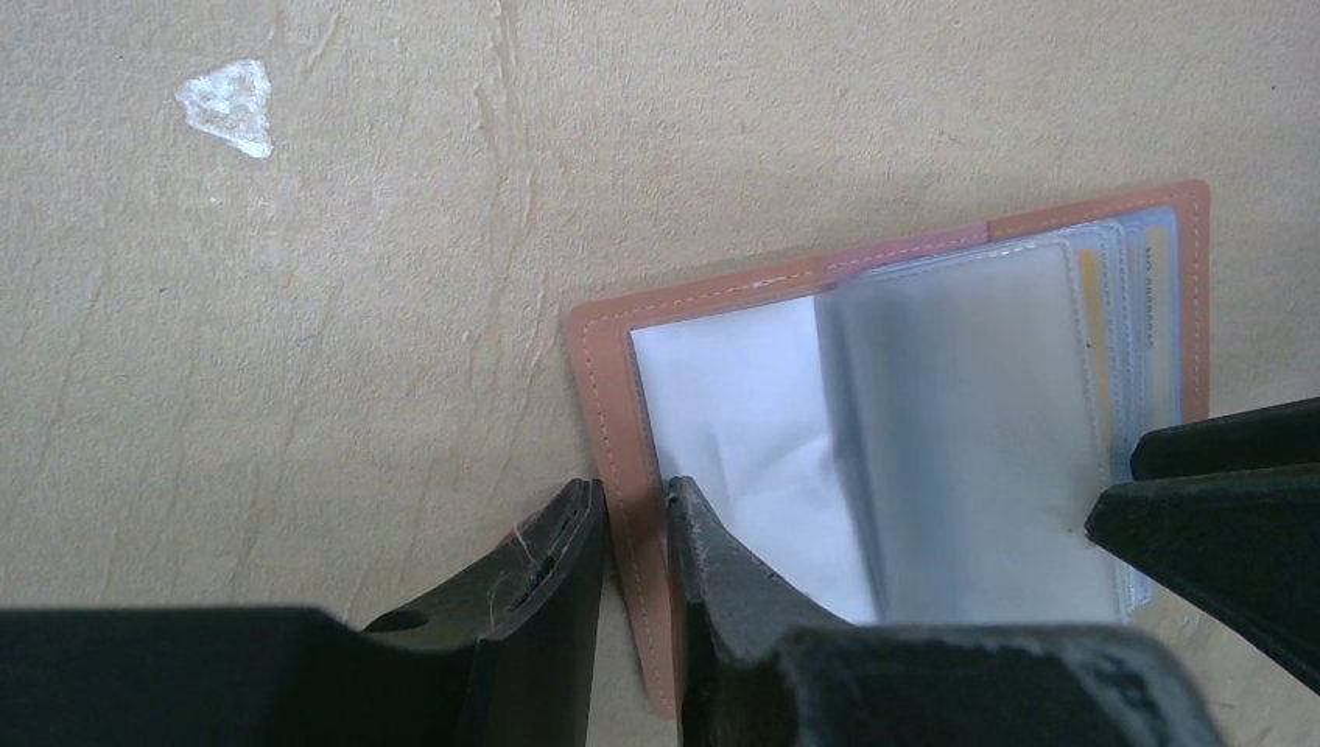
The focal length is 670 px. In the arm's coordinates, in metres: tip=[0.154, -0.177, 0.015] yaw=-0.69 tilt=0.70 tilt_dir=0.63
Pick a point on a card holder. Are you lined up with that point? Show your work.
Card holder: pixel (900, 392)
Spot straight below the gripper: (631, 486)
Gap right in the picture ≈ 0.059 m
Gap up in the picture ≈ 0.021 m
Picture right, in the arm's axes = (cos(yaw), sin(yaw)) = (cos(-0.69), sin(-0.69)) = (0.771, -0.637)
Picture up, in the arm's axes = (-sin(yaw), cos(yaw)) = (0.637, 0.771)
Move = gap right · picture right + gap up · picture up = 0.059 · (0.771, -0.637) + 0.021 · (0.637, 0.771) = (0.059, -0.021) m
Goal = tip + move = (0.154, -0.177) + (0.059, -0.021) = (0.213, -0.198) m
Length of the move = √(0.059² + (-0.021)²) = 0.063 m
Lined up (within 0.02 m)? 0.063 ≥ 0.02, so no
